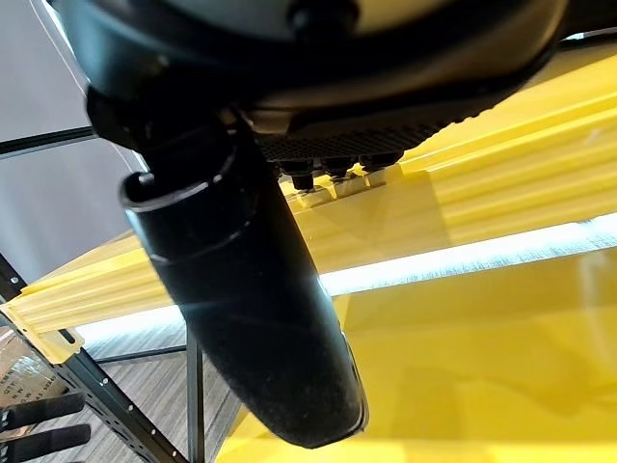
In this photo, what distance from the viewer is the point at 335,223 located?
0.501 feet

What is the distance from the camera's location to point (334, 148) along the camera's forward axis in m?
0.071

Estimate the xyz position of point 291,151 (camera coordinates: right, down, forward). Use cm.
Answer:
(-0.4, -2.2, 7.2)

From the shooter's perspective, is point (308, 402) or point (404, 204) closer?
point (308, 402)

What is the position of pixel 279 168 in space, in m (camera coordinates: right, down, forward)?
(-0.011, -0.026, 0.102)

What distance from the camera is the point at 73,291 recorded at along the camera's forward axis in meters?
0.236

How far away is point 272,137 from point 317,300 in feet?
0.131

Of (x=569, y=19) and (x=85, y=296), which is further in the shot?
(x=85, y=296)

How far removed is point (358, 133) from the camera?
0.208 feet

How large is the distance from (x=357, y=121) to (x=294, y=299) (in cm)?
4.0

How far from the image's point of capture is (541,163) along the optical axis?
0.116m

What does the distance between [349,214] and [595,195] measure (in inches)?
3.95

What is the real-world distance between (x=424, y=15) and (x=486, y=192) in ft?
0.333

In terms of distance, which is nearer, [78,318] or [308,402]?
[308,402]

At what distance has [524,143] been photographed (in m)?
0.115

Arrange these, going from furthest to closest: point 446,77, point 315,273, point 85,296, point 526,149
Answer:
point 85,296, point 526,149, point 315,273, point 446,77

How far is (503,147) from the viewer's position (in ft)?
0.386

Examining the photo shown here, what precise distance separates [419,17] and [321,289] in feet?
0.193

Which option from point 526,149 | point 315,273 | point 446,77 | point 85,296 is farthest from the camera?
point 85,296

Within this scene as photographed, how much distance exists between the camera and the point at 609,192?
4.43 inches

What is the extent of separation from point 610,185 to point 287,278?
136mm

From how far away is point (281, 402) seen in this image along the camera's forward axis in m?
0.075

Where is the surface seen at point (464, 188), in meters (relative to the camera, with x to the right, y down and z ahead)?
(0.069, -0.023, 0.128)
